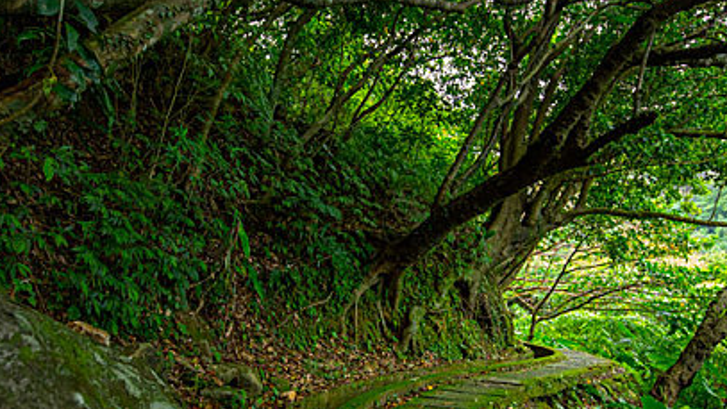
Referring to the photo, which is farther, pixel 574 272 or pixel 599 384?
pixel 574 272

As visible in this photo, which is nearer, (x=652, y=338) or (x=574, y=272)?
(x=652, y=338)

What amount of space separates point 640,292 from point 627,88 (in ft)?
21.7

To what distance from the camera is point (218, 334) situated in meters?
4.88

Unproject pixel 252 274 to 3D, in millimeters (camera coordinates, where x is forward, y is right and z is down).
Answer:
(5273, -1189, 766)

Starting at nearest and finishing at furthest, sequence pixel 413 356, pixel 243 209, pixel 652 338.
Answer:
pixel 243 209 → pixel 413 356 → pixel 652 338

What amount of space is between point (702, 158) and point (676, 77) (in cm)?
150

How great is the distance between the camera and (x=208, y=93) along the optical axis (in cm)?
654

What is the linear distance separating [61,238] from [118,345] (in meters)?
0.90

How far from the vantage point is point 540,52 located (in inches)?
298

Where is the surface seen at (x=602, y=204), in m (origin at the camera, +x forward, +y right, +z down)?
(10.84, 5.50, 0.01)

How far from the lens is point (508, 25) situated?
315 inches

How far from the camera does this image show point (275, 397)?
4.39m

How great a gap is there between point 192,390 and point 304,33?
5.60m

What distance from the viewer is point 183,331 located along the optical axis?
445cm

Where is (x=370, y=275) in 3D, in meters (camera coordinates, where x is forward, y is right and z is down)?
(7.37, 0.12, 1.11)

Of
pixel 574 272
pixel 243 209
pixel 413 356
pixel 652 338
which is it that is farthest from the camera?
pixel 574 272

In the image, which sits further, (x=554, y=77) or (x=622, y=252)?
(x=622, y=252)

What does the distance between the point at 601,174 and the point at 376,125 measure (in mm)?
4589

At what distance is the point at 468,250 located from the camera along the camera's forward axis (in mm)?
9958

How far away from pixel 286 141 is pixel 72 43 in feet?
17.2

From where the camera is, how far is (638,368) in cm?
730

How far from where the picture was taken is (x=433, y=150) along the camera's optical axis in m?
12.2
